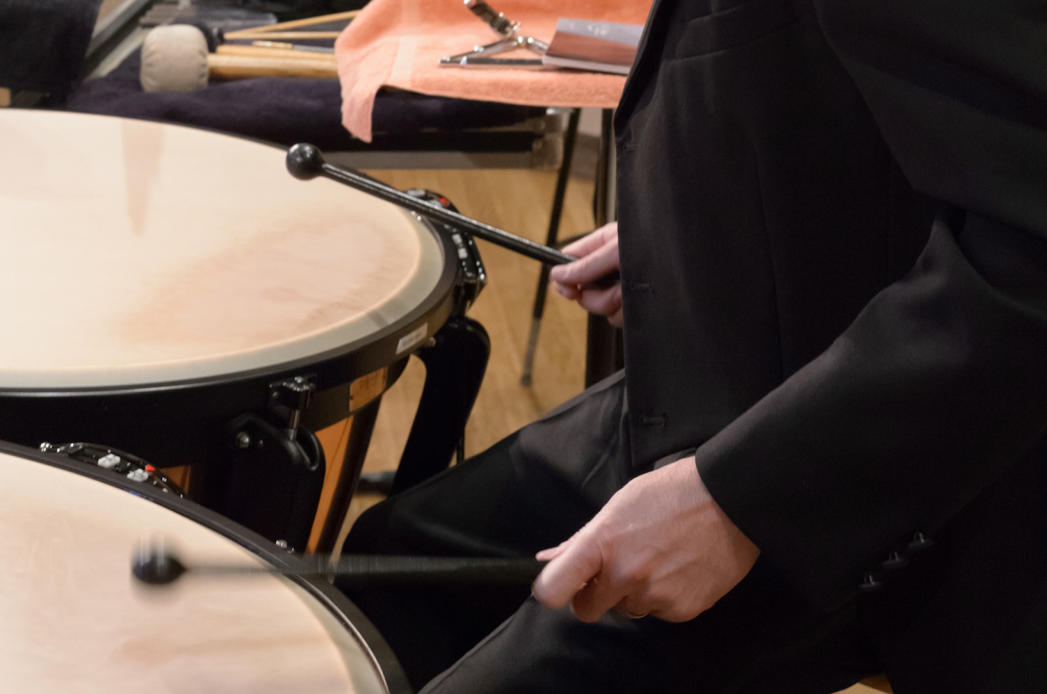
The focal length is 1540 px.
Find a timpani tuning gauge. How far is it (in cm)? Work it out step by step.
Pixel: (115, 464)
Edge pixels: (40, 444), (184, 492)
Span in pixels = √((184 − 40)² + (492 − 444)²) = 152 px
Actual span ≈ 10.6 cm
Distance = focal length × actual span / span in pixels = 1540 × 10.6 / 152 = 107.4 cm
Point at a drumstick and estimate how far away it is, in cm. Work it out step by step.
Pixel: (354, 569)
Edge pixels: (131, 566), (539, 569)
Span in pixels = √((539 − 131)² + (569 − 566)²) = 408 px
Actual span ≈ 25.5 cm
Distance = focal length × actual span / span in pixels = 1540 × 25.5 / 408 = 96.2 cm
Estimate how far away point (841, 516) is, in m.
1.00
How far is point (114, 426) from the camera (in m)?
1.13
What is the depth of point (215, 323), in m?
1.26
